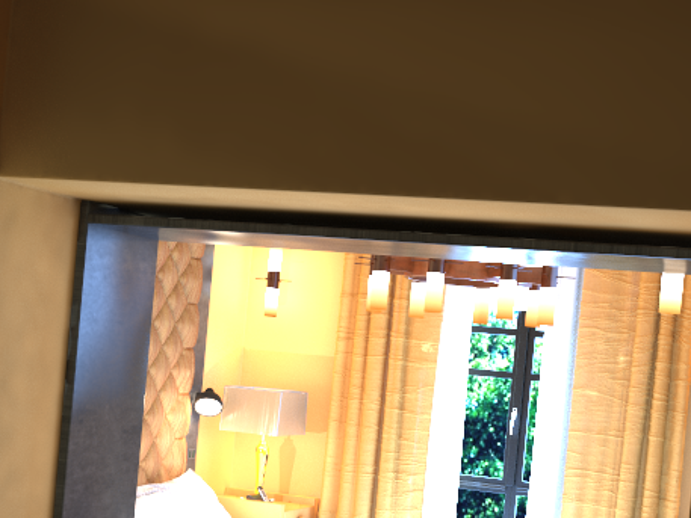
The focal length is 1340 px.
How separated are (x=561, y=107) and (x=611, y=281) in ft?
15.4

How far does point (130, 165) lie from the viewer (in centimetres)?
463

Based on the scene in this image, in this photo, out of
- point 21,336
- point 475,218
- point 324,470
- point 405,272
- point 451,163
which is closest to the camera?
point 451,163

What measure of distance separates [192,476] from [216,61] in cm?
451

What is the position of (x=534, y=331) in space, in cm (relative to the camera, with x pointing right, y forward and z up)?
(130, 921, -50)

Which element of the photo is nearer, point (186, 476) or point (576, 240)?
point (576, 240)

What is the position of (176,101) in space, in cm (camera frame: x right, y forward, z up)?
(-57, 460, 52)

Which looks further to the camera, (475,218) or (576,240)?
(576,240)

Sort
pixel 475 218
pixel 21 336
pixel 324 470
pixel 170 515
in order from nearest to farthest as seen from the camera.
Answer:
pixel 475 218 → pixel 21 336 → pixel 170 515 → pixel 324 470

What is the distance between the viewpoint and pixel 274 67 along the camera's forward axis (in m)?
4.48

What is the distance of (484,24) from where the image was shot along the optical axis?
4.25m

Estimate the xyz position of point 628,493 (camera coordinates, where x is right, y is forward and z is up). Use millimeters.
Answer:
(1804, 8399, -1491)

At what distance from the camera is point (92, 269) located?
5.36m

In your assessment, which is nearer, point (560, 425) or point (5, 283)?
point (5, 283)

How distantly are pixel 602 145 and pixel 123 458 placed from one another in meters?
2.60

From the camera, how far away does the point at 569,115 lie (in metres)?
4.12

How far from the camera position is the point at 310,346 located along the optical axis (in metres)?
9.50

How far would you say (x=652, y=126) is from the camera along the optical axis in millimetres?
4034

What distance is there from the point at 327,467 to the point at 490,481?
1142 mm

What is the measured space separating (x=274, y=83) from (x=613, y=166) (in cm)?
116

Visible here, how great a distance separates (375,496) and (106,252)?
4.15 meters

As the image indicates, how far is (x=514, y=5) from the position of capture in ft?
13.8

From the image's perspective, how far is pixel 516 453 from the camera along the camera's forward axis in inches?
360
